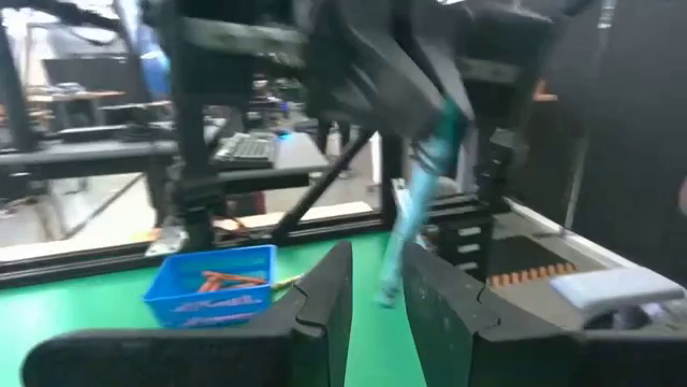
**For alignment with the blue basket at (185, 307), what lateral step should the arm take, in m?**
0.204m left

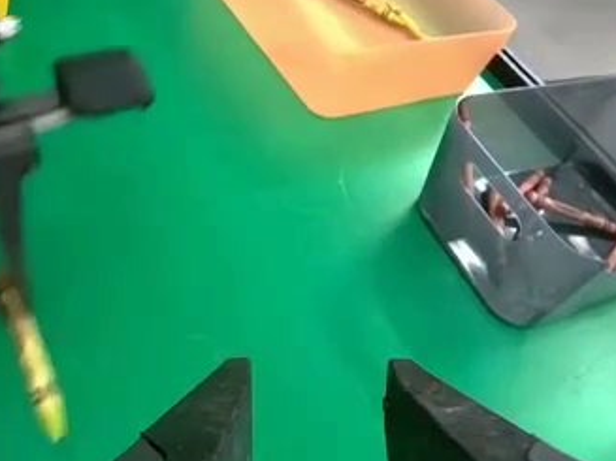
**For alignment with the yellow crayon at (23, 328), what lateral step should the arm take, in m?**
0.124m left

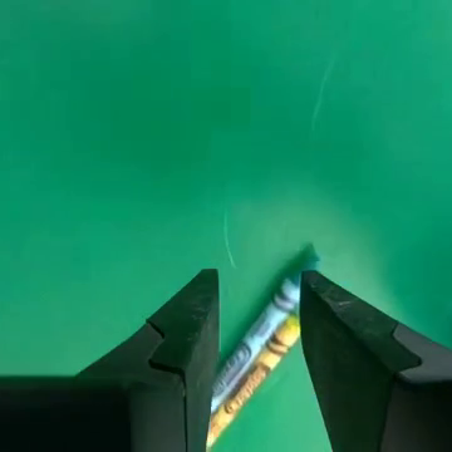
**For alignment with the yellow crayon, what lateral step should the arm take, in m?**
0.011m right

